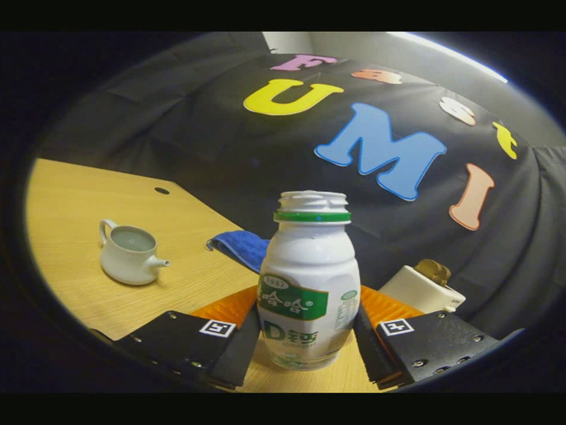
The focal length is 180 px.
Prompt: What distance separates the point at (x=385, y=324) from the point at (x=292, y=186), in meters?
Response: About 0.493 meters.

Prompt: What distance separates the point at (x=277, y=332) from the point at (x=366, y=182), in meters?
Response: About 0.503 meters.

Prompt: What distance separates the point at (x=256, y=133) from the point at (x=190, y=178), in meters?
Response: About 0.321 meters.

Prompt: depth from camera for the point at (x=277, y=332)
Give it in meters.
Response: About 0.084 meters.

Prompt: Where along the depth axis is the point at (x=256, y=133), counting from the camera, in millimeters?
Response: About 550 millimeters.

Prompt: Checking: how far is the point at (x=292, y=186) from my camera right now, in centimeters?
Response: About 52.9 centimeters.

